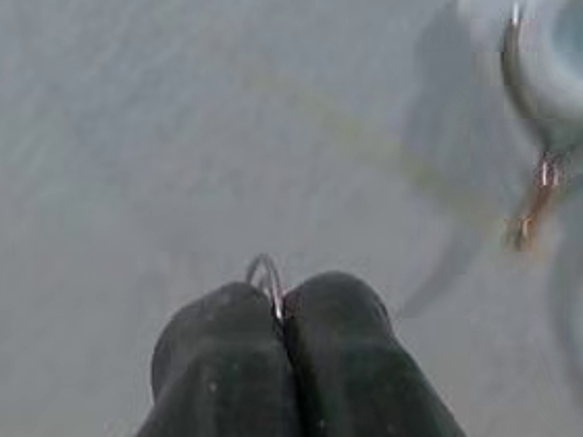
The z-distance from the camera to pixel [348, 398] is 6.9 cm.
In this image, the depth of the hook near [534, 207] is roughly 16.8 cm.
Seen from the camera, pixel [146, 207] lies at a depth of 19.0 cm.
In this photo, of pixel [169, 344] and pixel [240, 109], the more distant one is pixel [240, 109].
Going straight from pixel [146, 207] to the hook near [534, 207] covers 8.2 cm.
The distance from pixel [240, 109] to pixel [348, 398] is 12.1 cm.
